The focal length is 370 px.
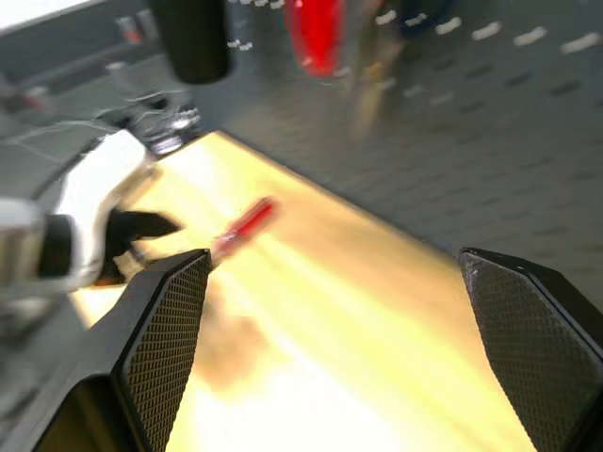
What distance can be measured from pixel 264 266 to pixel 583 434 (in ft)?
1.117

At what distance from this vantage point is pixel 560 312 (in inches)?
2.62

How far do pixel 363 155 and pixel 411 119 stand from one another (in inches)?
3.02

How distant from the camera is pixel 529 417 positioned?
0.074 m

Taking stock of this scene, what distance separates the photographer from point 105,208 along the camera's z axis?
10.00 inches

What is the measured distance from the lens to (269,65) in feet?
1.242

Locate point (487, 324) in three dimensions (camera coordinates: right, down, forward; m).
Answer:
(0.047, 0.024, 0.090)

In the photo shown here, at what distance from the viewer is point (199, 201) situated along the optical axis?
1.596ft

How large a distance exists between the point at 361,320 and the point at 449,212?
0.122 m

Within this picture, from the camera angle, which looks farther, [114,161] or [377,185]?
[377,185]

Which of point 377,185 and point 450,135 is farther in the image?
point 377,185

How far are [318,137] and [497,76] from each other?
200 mm

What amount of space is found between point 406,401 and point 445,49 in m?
0.249

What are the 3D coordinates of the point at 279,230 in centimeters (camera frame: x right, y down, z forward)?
(-2.0, 0.4, 42.4)

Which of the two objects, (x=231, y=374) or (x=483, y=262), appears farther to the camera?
(x=231, y=374)

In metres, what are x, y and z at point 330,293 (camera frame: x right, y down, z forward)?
(0.032, 0.064, 0.355)

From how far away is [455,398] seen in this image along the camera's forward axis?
0.273 m

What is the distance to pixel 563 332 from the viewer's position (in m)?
0.064

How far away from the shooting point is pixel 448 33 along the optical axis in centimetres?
22.1

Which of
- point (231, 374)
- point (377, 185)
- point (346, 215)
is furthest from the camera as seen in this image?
point (346, 215)

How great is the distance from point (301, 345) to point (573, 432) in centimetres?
27.4

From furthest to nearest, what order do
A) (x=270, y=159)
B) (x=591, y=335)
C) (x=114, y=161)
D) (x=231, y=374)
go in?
1. (x=270, y=159)
2. (x=231, y=374)
3. (x=114, y=161)
4. (x=591, y=335)

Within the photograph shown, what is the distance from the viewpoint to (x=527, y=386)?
7.4cm
